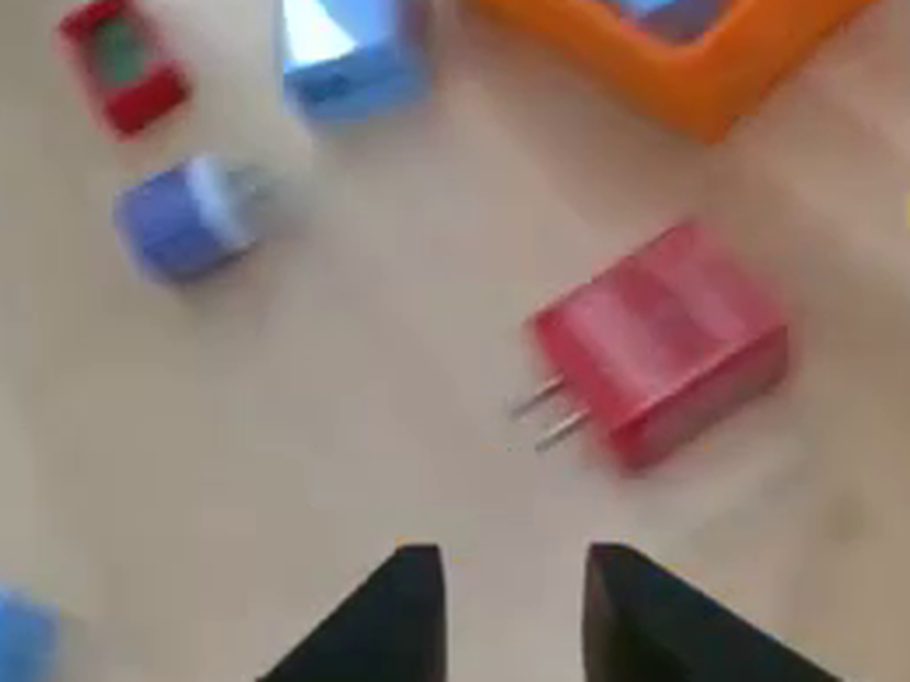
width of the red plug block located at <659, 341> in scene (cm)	5.7
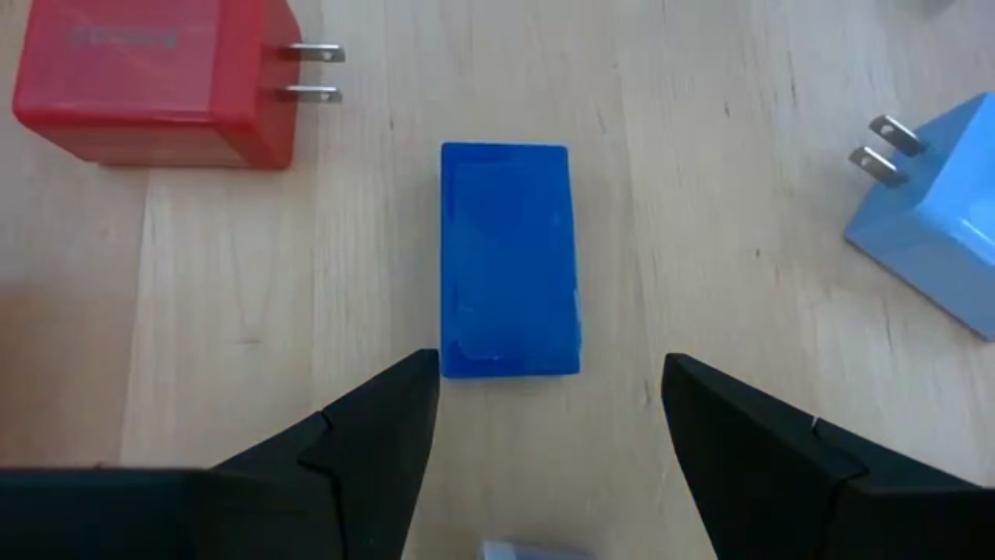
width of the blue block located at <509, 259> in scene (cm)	3.4
